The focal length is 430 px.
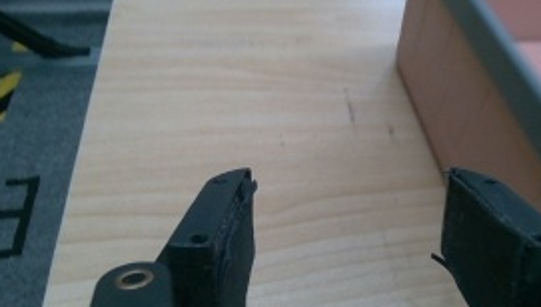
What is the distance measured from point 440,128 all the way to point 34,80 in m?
1.202

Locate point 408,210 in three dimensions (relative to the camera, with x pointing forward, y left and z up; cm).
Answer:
(21.1, -6.9, -2.8)

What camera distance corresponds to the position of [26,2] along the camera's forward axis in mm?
1359

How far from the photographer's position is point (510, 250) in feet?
0.233

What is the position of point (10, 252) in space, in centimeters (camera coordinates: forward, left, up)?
(85.4, 49.4, -19.0)

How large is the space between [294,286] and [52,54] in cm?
122.7

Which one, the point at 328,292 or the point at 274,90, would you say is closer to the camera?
the point at 328,292

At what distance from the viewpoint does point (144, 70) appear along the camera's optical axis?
28.3 cm

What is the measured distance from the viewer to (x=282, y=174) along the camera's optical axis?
22.6cm

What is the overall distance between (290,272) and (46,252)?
2.650 ft

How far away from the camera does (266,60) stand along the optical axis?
291 millimetres

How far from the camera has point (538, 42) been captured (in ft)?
1.003

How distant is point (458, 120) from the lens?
20.1 centimetres

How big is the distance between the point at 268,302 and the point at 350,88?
148 mm

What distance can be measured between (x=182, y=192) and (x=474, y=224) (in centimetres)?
15.9

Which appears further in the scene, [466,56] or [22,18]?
[22,18]

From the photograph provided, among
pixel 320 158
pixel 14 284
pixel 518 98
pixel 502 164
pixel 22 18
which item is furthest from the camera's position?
pixel 22 18

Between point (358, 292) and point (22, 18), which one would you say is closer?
point (358, 292)

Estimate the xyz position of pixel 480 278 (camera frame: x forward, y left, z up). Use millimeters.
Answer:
(81, -41, -25)

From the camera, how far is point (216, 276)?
0.072 meters

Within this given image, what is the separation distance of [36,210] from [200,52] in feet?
2.558

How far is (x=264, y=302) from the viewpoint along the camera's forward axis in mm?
179

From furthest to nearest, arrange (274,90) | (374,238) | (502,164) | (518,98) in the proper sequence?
(274,90), (374,238), (502,164), (518,98)
